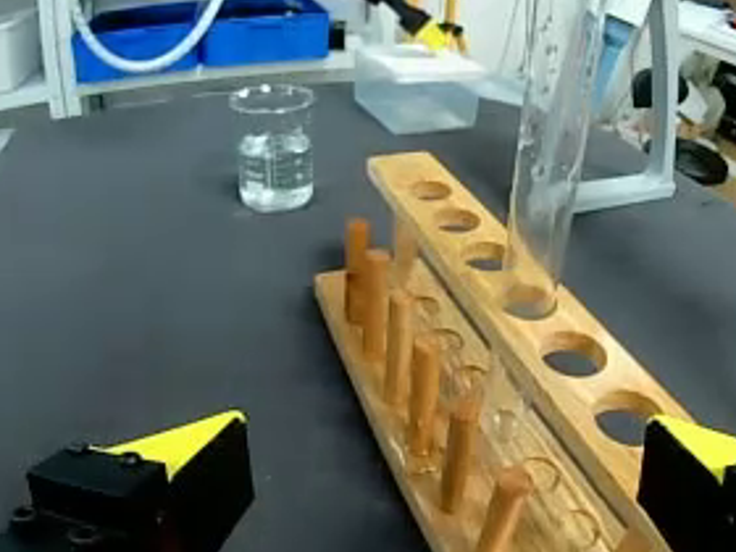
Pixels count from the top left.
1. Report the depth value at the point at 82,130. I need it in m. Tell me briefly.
Roughly 0.581 metres.
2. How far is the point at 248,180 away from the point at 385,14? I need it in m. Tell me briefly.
Close to 2.000 metres.
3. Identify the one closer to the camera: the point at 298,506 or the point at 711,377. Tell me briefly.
The point at 298,506 is the nearer one.
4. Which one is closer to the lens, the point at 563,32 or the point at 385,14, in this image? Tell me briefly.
It looks like the point at 563,32 is nearer.
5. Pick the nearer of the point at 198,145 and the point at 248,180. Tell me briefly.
The point at 248,180, I think.
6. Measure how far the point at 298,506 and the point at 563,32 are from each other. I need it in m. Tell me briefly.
Somewhere around 0.200 metres.
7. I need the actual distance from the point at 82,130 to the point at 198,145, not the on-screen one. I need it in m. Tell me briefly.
approx 0.181 metres
